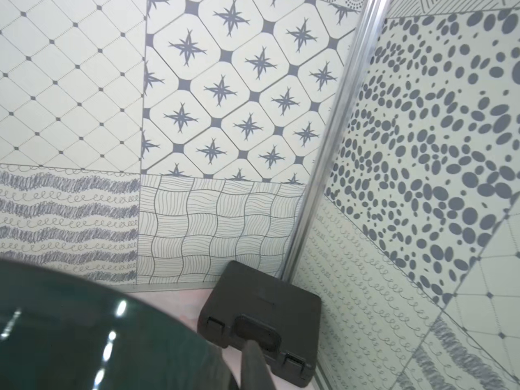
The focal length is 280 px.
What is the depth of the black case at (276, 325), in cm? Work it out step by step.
Real span: about 22.7 cm
Opposite edges: (211, 293), (317, 345)
Span in the image = sqrt((317 - 211)^2 + (345 - 293)^2) = 118 px
Distance from the camera = focal length * real span / span in the image = 280 * 22.7 / 118 = 53.9 cm
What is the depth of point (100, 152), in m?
0.515
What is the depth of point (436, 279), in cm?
38.9
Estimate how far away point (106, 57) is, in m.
0.451
